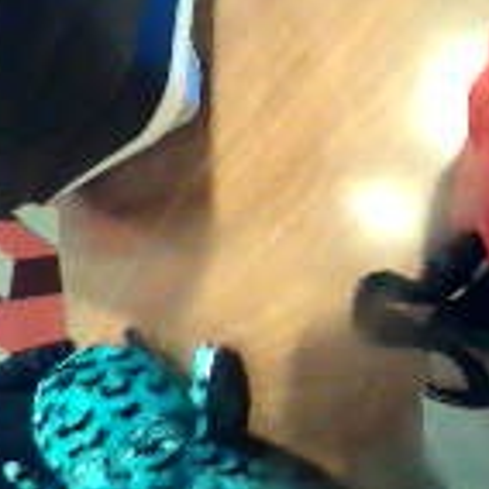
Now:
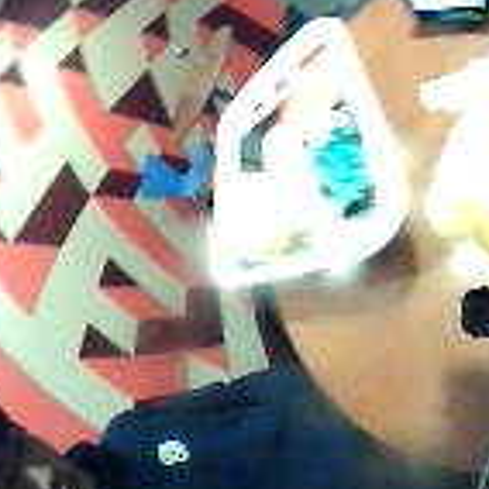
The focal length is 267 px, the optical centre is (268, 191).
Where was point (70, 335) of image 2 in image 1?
out of view
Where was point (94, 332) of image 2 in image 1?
out of view
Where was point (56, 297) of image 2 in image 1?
out of view
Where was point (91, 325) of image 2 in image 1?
out of view
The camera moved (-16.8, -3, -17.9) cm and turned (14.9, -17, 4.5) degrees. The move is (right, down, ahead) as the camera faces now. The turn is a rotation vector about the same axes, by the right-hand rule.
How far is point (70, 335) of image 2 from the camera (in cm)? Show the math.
Same point in image 1: out of view, so can't triangulate
Depth by eye ≈ 100.3 cm
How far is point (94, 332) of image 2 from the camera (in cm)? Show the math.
Same point in image 1: out of view, so can't triangulate
Depth by eye ≈ 111.0 cm
